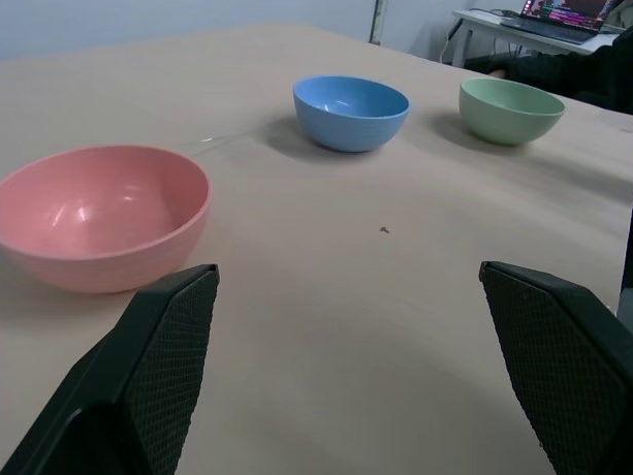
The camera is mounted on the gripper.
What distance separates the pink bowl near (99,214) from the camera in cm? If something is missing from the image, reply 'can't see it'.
around 30.1 cm
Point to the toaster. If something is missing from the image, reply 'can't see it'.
can't see it
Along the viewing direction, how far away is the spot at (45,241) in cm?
around 26.8 cm
